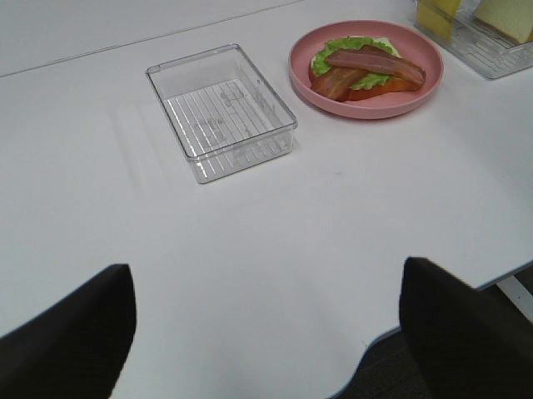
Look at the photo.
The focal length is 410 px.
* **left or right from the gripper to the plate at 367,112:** right
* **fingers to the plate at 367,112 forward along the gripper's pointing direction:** 40.4 centimeters
